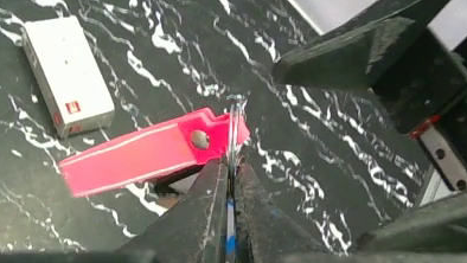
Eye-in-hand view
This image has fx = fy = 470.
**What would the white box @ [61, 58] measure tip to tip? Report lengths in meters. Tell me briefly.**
0.118m or so.

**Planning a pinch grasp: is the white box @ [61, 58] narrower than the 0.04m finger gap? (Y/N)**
N

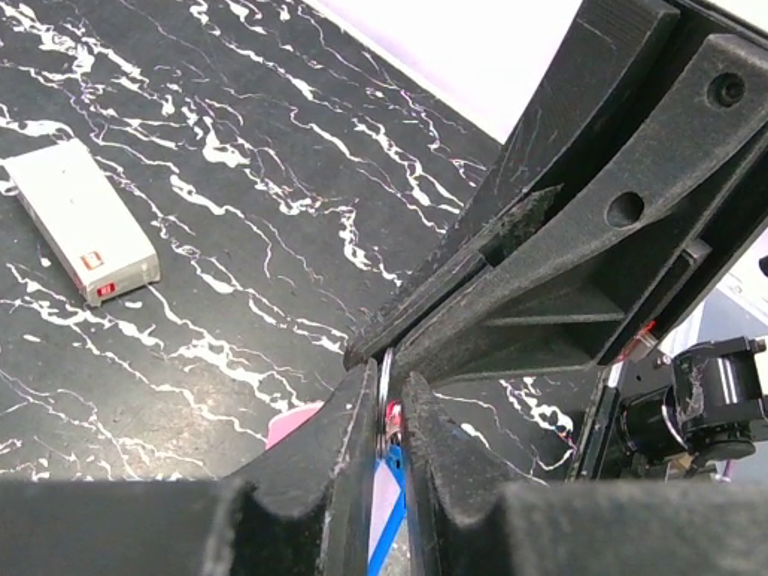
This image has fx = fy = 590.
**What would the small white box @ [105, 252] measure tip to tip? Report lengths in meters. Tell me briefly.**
0.119m or so.

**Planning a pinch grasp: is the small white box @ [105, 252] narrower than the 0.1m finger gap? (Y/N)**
Y

